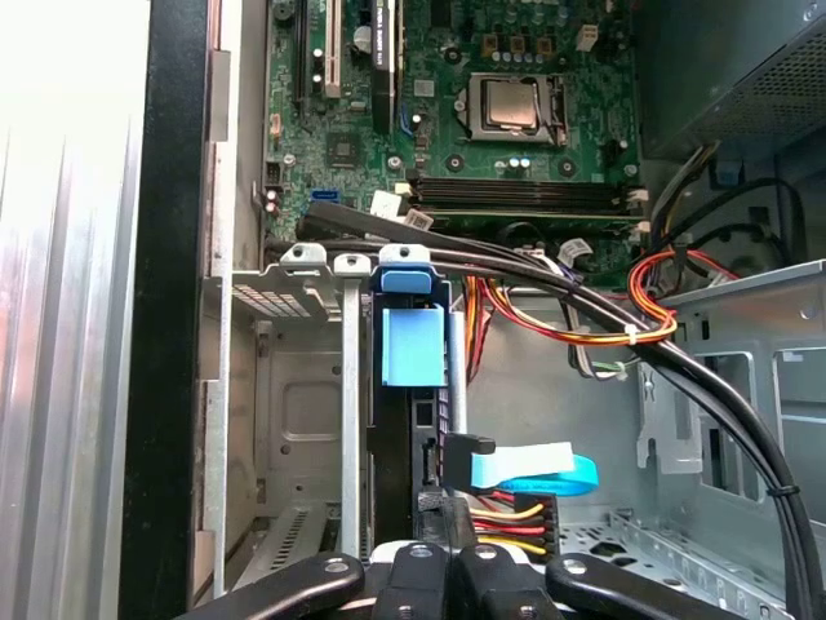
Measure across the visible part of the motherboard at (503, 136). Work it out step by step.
Actual span ~ 24.9 cm
Edge pixels: (267, 136), (636, 136)
Span in the image = 636 - 267 = 369 px
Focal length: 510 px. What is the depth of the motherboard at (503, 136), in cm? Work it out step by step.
Distance from the camera = focal length * actual span / span in the image = 510 * 24.9 / 369 = 34.4 cm
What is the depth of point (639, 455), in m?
0.283
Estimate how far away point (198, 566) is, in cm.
15.3
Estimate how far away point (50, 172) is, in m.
0.334
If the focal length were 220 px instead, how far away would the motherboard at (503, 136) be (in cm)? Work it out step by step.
Distance from the camera = focal length * actual span / span in the image = 220 * 24.9 / 369 = 14.8 cm
